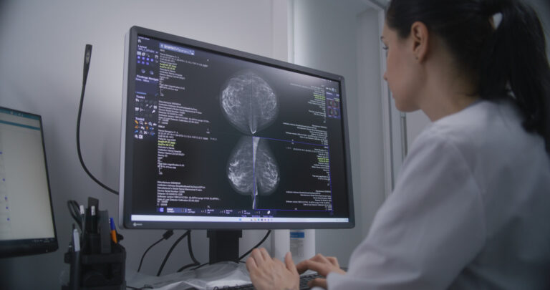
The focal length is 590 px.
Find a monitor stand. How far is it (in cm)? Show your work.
Location: (223, 245)
Endpoints: (212, 263), (232, 230)
Apparent span = √((232 - 212)² + (263 - 230)²) = 39 px
Physical span ≈ 9.1 cm
Depth = focal length × physical span / apparent span = 590 × 9.1 / 39 = 137.7 cm
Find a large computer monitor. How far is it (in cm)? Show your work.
Location: (229, 140)
Endpoints: (124, 108), (349, 175)
Apparent span = √((349 - 124)² + (175 - 108)²) = 235 px
Physical span ≈ 53.8 cm
Depth = focal length × physical span / apparent span = 590 × 53.8 / 235 = 135.1 cm
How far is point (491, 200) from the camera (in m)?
0.844
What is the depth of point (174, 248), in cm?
145.2
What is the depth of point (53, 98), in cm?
131.8
